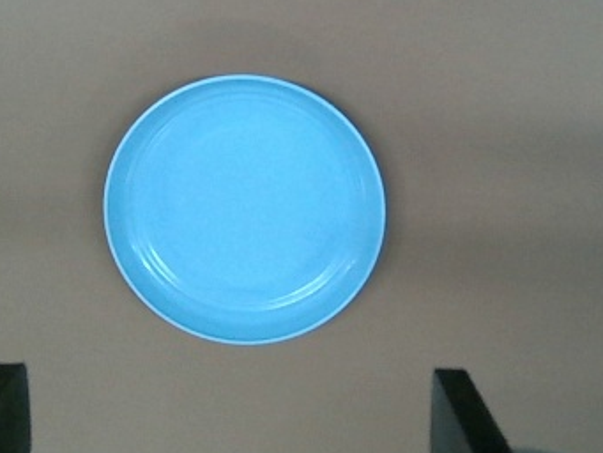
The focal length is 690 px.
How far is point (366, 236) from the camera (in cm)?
49.1
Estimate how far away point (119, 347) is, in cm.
53.1
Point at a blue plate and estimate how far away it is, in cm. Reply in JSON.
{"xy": [244, 190], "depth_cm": 49.6}
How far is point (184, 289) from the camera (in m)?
0.510
